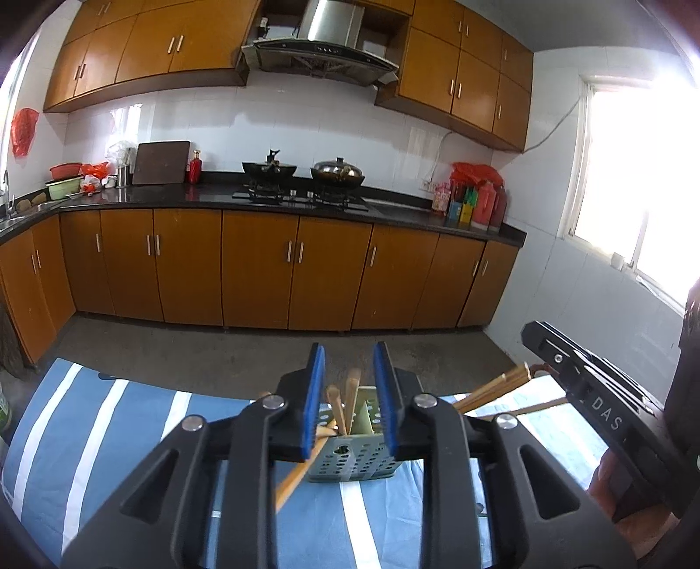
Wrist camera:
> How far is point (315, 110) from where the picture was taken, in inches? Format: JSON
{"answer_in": 59.1}
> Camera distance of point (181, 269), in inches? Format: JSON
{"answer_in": 47.5}
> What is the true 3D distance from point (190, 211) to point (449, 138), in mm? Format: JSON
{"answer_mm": 1871}
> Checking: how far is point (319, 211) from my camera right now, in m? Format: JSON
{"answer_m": 1.268}
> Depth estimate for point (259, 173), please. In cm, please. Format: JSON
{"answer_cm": 126.7}
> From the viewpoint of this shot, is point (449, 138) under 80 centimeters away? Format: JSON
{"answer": false}
